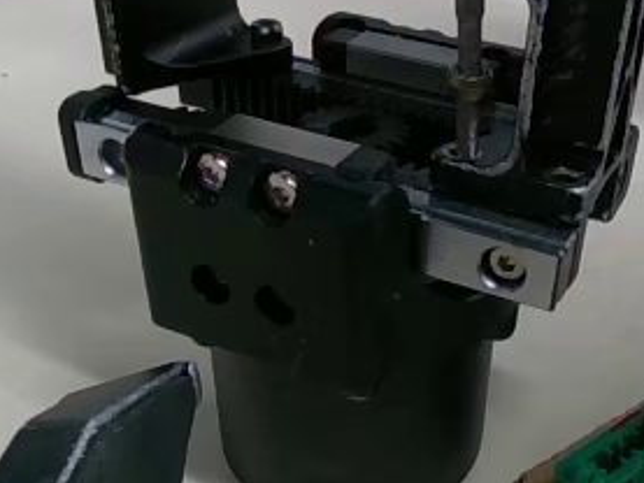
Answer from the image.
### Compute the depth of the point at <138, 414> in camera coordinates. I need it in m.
Close to 0.086 metres.

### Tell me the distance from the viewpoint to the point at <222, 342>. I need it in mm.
Somewhere near 122 millimetres.

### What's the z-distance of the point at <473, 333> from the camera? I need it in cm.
Estimated at 12.9 centimetres.

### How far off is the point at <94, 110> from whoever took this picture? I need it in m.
Depth: 0.139 metres.

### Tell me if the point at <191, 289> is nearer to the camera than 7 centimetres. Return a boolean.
False

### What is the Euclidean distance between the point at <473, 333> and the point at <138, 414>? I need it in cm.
approx 5.8 centimetres

